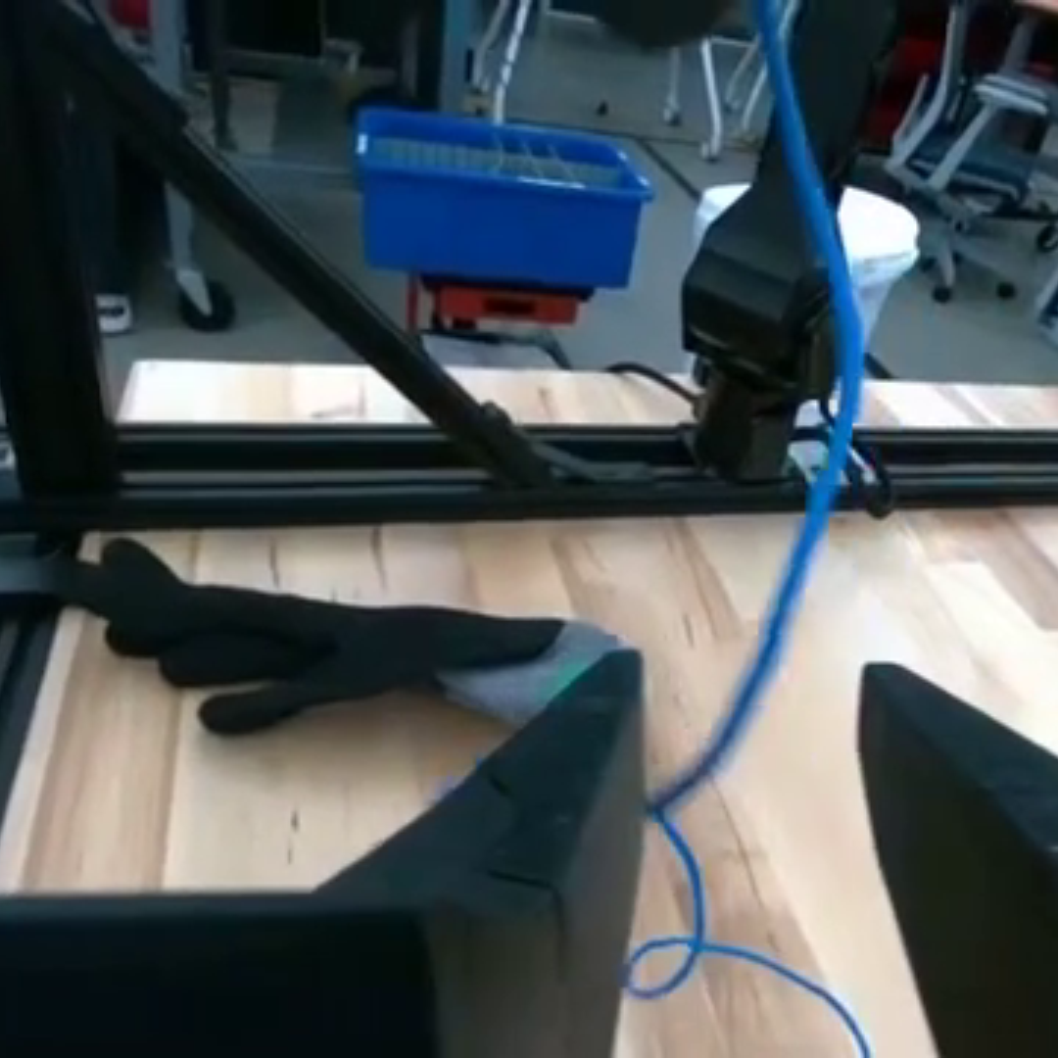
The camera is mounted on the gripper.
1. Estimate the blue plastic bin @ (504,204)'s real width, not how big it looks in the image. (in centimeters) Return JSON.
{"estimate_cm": 52.4}
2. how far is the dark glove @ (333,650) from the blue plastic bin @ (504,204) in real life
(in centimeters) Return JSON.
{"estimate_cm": 156.0}
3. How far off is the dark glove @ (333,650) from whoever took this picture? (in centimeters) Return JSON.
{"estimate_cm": 38.9}
